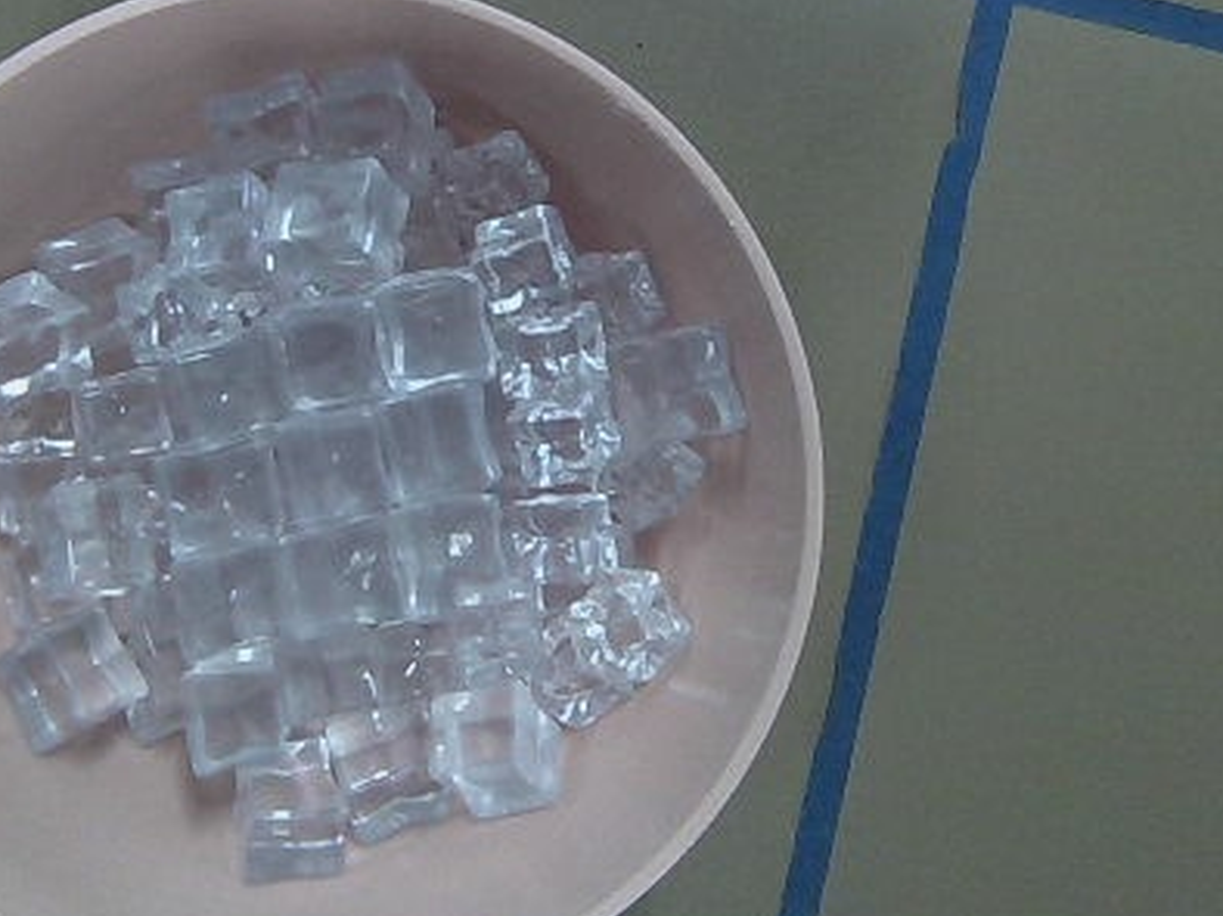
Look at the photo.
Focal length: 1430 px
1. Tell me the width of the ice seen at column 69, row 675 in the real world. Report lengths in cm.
2.7 cm
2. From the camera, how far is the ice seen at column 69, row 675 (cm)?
32.3 cm
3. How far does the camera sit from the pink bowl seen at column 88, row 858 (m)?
0.304 m
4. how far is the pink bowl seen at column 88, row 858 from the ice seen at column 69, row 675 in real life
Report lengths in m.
0.040 m
